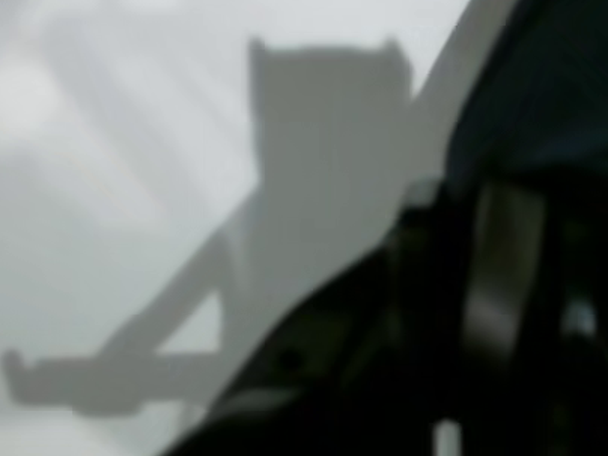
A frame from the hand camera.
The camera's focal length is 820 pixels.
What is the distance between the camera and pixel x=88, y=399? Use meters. The camera is 0.262 m from pixel x=88, y=399.
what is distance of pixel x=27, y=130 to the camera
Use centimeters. That's 23.7 cm.
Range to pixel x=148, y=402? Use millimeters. Around 260 mm.
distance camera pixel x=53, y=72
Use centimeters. 23.2 cm from the camera.
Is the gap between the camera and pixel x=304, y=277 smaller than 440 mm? yes
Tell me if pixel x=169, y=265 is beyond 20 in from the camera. no
